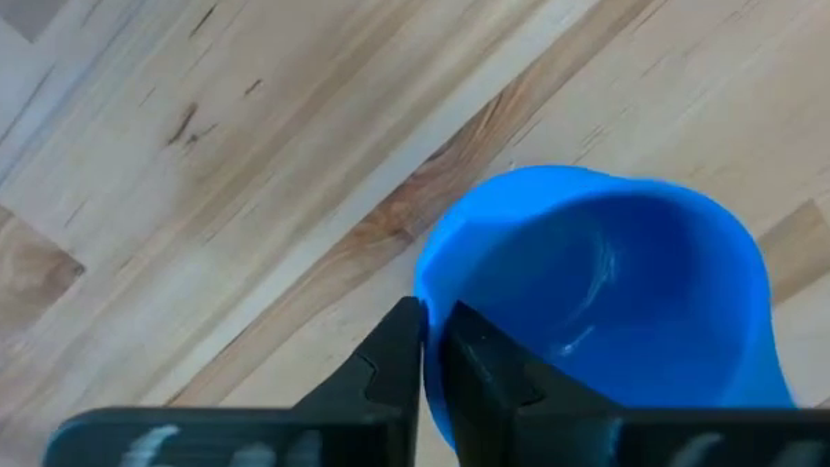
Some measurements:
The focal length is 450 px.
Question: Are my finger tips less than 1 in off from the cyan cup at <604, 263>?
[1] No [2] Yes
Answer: [1]

